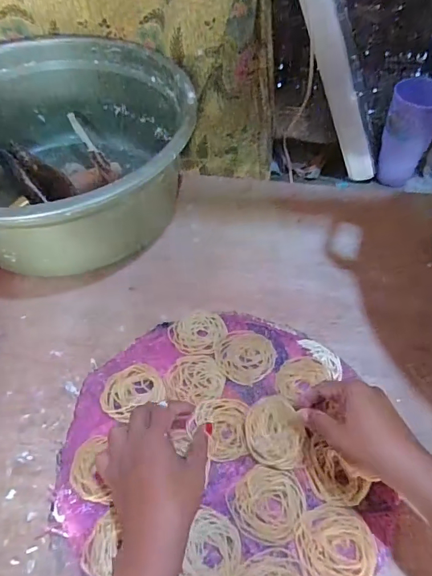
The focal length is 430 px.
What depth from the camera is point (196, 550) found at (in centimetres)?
41.0

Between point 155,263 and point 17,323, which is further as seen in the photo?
point 155,263

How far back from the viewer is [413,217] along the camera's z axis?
2.229 ft

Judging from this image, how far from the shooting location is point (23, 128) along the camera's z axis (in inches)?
30.60

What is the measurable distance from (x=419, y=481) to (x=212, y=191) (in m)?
0.552

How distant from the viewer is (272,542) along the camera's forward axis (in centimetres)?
41.3

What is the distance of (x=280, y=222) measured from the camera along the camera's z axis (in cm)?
70.1

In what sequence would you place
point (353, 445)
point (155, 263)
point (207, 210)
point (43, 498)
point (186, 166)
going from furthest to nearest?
point (186, 166), point (207, 210), point (155, 263), point (43, 498), point (353, 445)

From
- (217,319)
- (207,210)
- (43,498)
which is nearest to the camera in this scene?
(43,498)

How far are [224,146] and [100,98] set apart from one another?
0.239 meters

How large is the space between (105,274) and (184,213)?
0.567 feet

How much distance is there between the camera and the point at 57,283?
2.056ft

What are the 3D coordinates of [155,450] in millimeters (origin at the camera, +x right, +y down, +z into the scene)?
(-52, 140, 373)

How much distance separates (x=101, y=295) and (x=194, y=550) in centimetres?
34.2

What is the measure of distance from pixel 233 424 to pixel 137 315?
19.9 centimetres

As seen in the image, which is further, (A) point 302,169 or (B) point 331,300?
(A) point 302,169

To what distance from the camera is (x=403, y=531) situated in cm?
42.1

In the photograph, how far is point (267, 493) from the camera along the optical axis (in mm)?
436

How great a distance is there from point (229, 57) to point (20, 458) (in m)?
0.627

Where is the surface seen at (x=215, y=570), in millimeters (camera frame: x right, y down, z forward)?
(0, 260, 398)

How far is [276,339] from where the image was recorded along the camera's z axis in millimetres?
543

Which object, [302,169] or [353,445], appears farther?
[302,169]

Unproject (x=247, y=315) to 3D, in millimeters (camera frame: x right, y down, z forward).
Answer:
(42, 36, 580)
